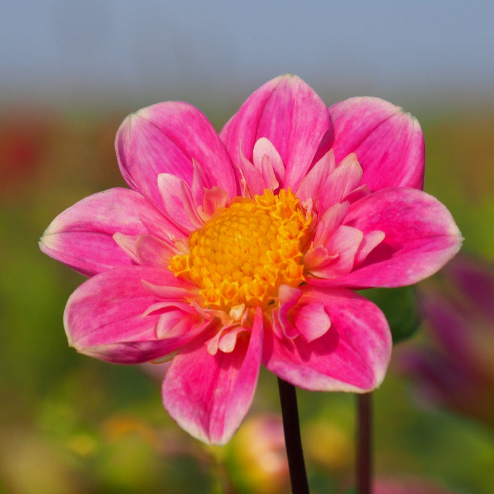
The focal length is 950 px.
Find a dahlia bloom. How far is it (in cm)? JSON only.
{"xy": [253, 247], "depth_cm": 22.3}
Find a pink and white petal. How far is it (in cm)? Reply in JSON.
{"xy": [213, 386], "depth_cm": 20.5}
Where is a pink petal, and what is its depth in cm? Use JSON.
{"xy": [123, 317], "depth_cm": 21.7}
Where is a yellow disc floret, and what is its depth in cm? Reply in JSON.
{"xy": [247, 251], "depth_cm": 22.2}
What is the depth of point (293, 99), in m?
0.239
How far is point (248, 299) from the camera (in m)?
0.214
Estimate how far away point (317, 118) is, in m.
0.228
